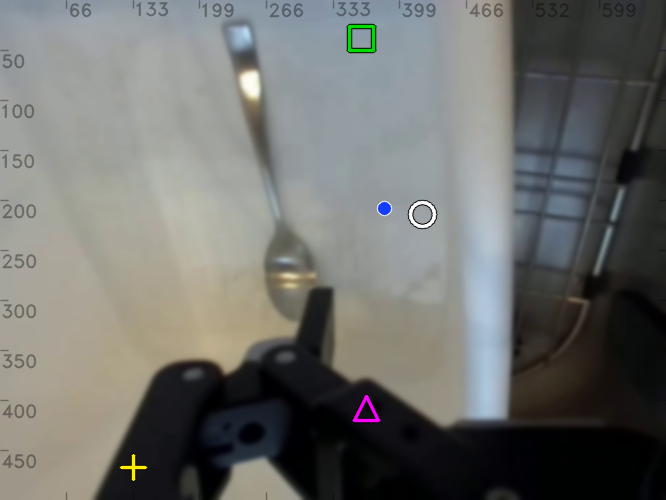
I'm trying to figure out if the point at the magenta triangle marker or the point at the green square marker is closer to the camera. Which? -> the point at the magenta triangle marker
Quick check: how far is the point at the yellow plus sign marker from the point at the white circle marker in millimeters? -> approximately 257 millimetres
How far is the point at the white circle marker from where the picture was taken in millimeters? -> approximately 319 millimetres
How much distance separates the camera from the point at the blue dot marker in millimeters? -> approximately 325 millimetres
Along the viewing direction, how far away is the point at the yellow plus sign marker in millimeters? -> approximately 85 millimetres
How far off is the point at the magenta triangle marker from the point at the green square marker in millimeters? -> approximately 235 millimetres
